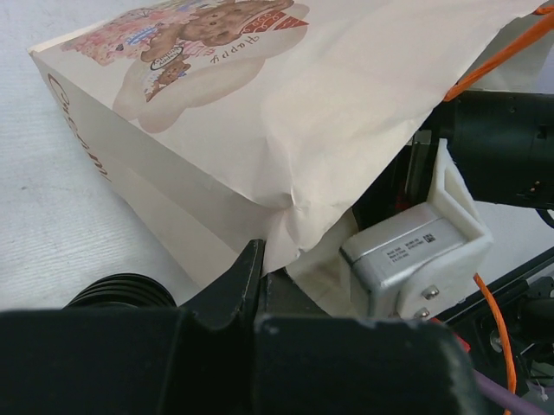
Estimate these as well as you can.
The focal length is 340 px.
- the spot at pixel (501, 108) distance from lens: 15.5 centimeters
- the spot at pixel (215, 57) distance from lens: 15.6 centimeters
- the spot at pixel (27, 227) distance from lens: 28.5 centimeters
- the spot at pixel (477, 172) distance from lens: 16.1 centimeters
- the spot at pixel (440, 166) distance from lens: 13.9 centimeters
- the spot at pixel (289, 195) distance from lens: 10.9 centimeters
